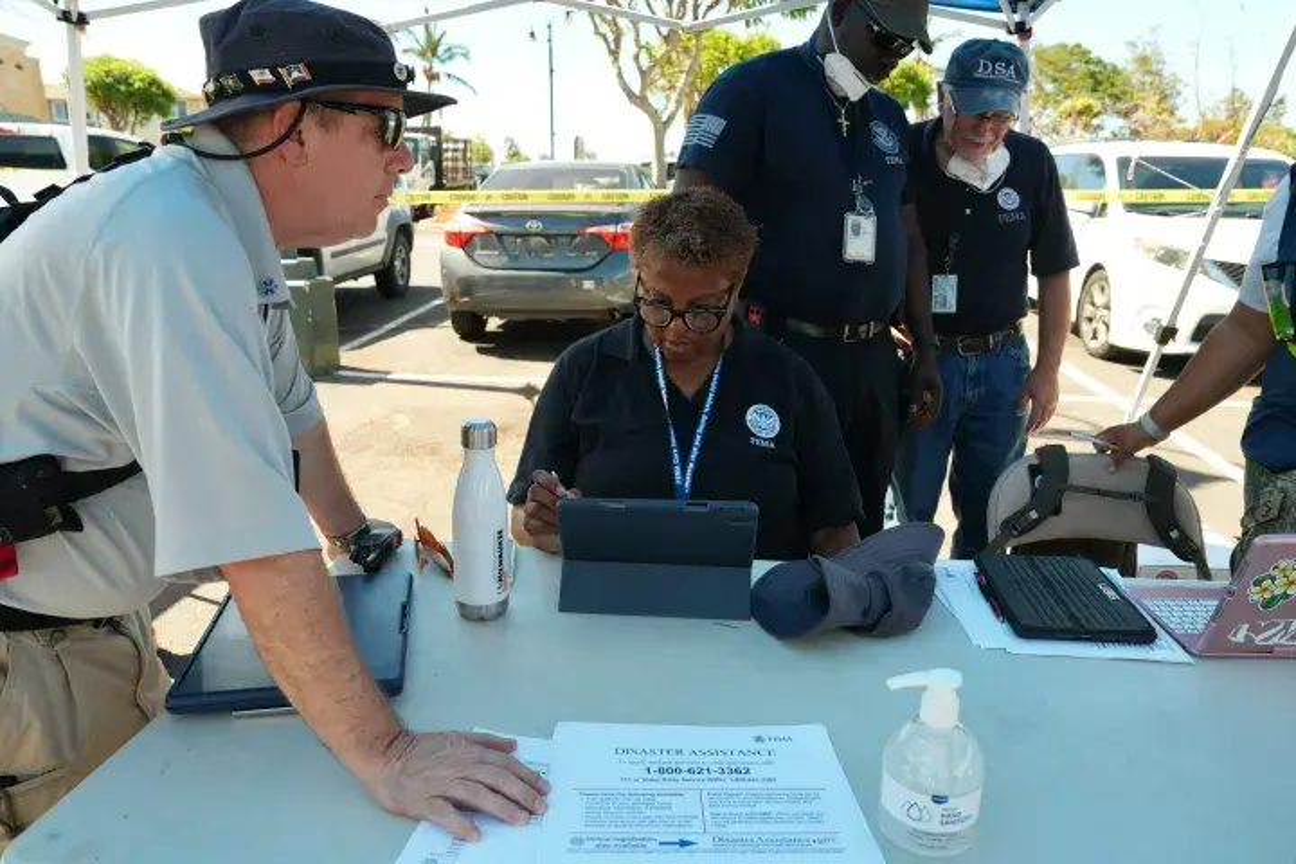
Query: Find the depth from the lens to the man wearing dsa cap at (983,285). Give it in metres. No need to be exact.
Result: 2.8 meters
